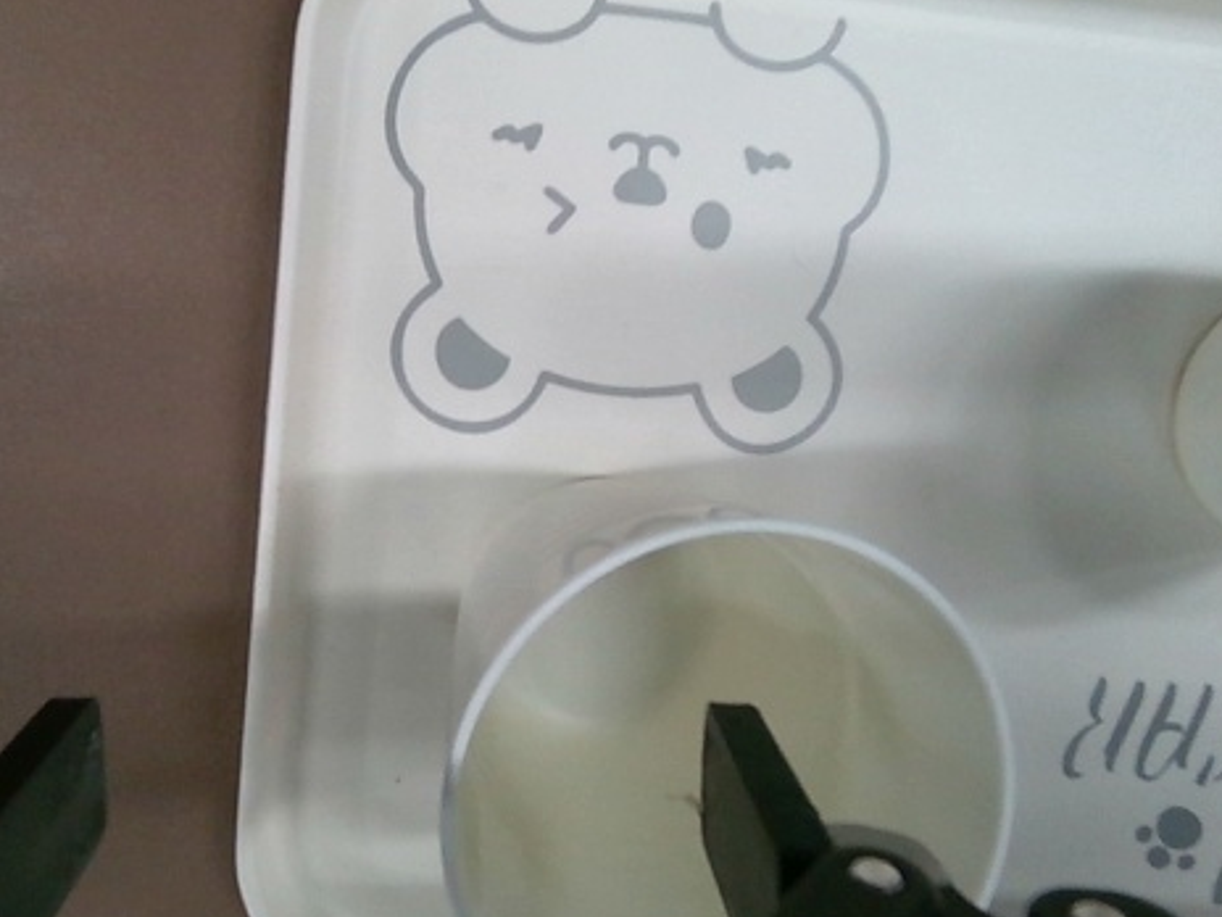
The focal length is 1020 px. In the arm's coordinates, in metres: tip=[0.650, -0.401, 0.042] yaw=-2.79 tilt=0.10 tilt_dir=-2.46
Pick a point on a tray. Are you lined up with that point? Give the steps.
Tray: pixel (899, 227)
Where the gripper would land: (395, 663)
Offset right in the picture ≈ 0.107 m
Offset up in the picture ≈ 0.089 m
Picture right, in the arm's axes = (cos(yaw), sin(yaw)) = (cos(-2.79), sin(-2.79)) = (-0.939, -0.344)
Picture up, in the arm's axes = (-sin(yaw), cos(yaw)) = (0.344, -0.939)
Move = offset right × picture right + offset up × picture up = 0.107 × (-0.939, -0.344) + 0.089 × (0.344, -0.939) = (-0.070, -0.120) m
Goal = tip + move = (0.650, -0.401) + (-0.070, -0.120) = (0.580, -0.521) m
Distance to move = √((-0.070)² + (-0.120)²) = 0.139 m
Lined up (within 0.02 m)? 0.139 ≥ 0.02, so no
